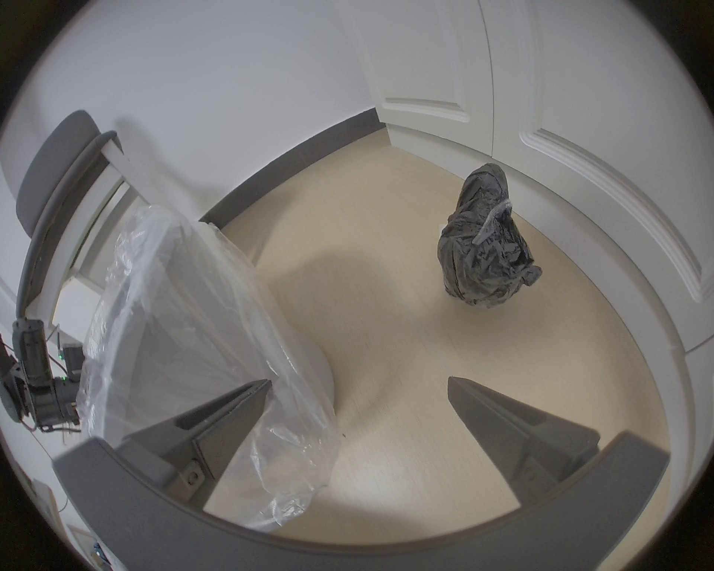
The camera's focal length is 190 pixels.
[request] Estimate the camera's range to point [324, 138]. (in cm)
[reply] About 61.2 cm.
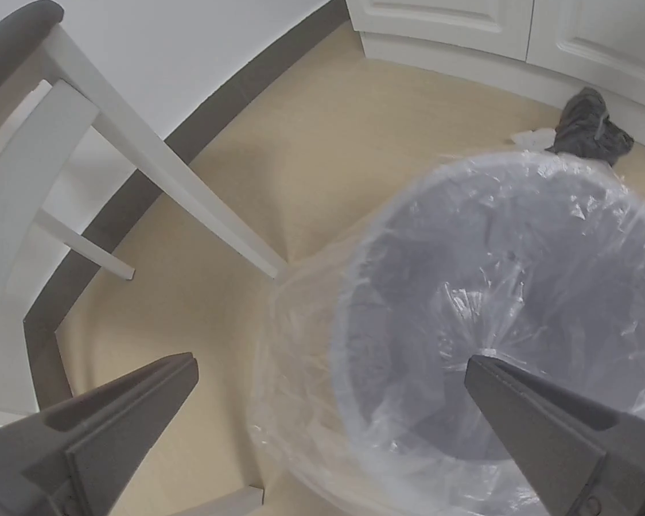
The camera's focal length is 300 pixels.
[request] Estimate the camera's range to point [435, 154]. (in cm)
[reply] About 47.6 cm.
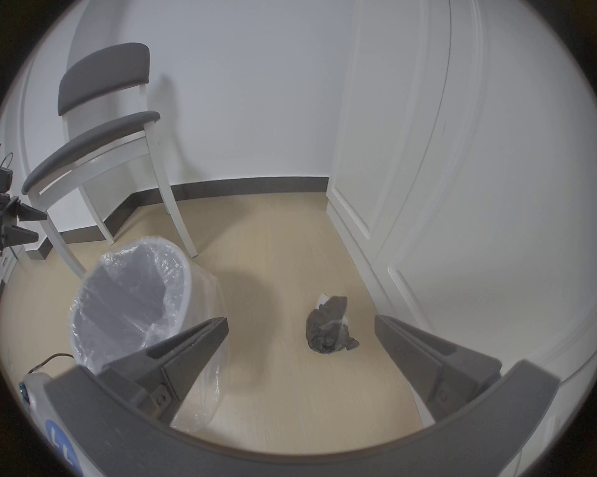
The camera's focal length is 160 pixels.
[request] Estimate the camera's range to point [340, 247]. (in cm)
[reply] About 58.7 cm.
